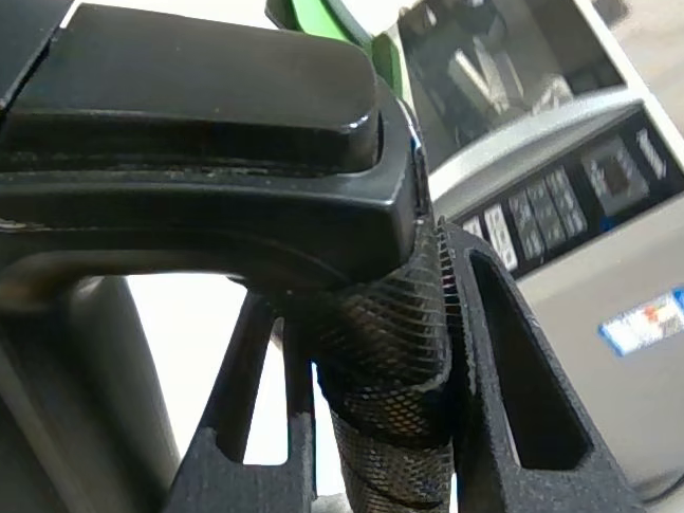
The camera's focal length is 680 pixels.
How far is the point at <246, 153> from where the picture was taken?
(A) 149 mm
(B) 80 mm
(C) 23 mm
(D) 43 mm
B

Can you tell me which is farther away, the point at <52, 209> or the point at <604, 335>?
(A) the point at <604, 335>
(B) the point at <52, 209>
A

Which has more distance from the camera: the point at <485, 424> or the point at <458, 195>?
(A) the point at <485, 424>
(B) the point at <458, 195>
B

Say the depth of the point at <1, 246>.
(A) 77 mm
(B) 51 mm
A

